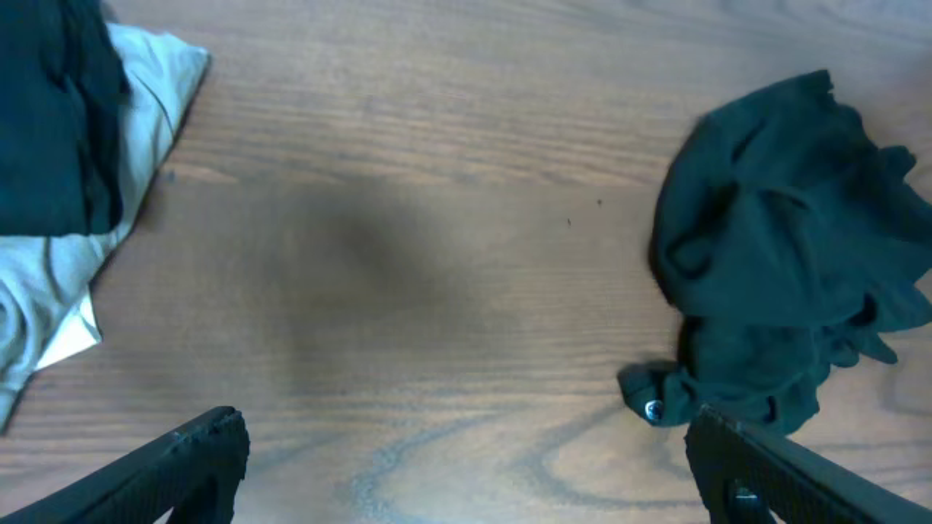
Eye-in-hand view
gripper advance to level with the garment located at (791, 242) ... 11.1 in
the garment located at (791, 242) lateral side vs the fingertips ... right
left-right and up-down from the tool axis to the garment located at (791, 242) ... right 10.4 in, down 3.2 in
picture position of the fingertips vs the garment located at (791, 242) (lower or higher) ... lower
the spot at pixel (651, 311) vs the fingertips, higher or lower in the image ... higher
